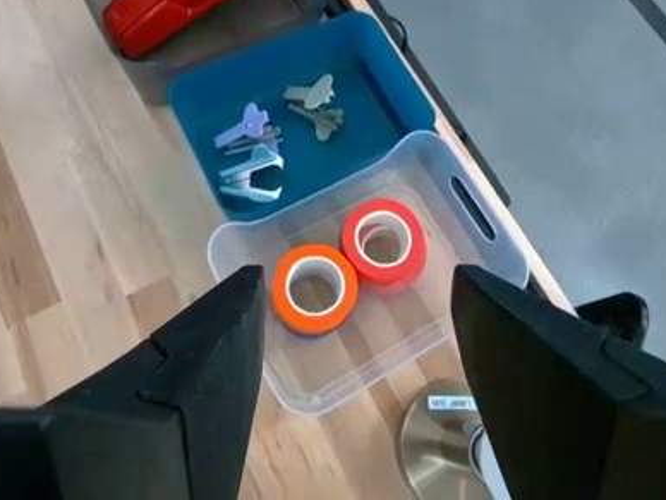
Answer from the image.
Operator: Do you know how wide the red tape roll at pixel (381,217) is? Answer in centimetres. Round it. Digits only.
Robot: 6
